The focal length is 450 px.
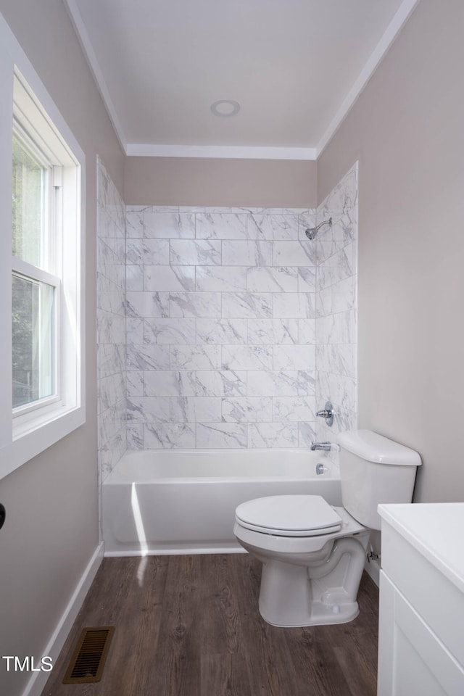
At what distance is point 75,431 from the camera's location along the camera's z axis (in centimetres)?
203

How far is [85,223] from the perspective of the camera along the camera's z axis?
218 cm

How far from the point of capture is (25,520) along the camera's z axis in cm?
143

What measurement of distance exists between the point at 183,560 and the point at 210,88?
264 centimetres

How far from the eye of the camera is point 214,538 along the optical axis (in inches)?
101

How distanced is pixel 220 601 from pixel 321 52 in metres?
2.69

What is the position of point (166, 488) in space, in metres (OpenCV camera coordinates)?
(-0.37, 0.79, 2.55)

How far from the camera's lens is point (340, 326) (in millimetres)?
2797

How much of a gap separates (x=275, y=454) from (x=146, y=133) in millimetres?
2425

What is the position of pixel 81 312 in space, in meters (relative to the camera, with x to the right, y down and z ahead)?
(-0.69, -0.16, 2.07)

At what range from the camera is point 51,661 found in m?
1.62

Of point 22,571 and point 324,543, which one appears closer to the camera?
point 22,571

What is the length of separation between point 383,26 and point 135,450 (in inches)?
113

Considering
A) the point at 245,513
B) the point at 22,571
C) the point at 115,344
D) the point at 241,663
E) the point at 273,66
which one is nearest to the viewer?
the point at 22,571

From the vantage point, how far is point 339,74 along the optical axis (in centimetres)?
243

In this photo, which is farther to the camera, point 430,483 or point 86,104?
point 86,104

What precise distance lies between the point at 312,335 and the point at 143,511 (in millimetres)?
1727

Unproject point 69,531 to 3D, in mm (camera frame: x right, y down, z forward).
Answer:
(-690, 779, 1922)

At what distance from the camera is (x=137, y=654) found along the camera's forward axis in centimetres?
173

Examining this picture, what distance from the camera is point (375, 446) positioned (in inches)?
75.0

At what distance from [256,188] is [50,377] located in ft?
7.09

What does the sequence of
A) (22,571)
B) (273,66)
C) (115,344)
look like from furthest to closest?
1. (115,344)
2. (273,66)
3. (22,571)
